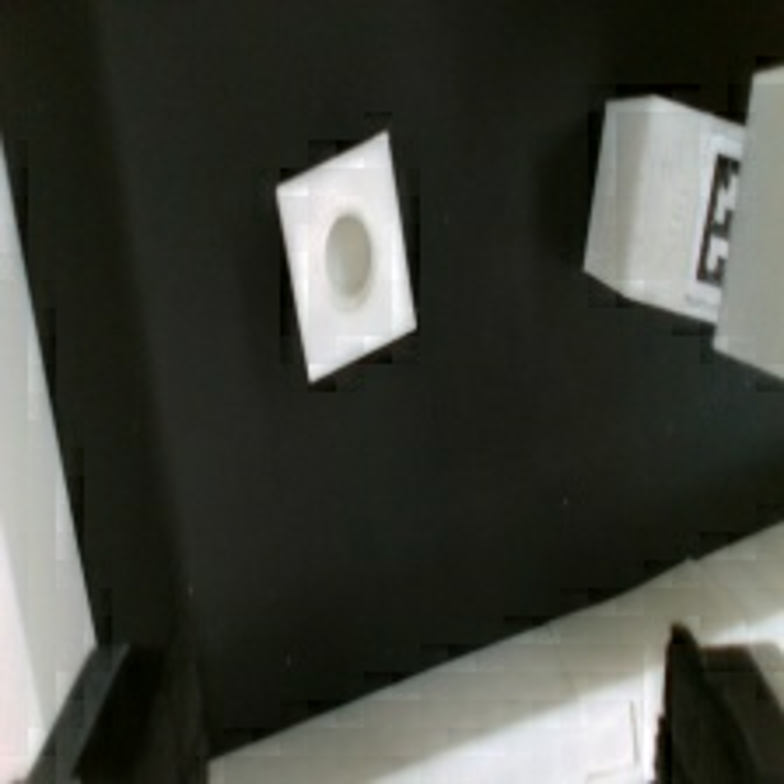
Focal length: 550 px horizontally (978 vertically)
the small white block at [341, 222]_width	3.0 cm
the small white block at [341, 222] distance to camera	15.7 cm
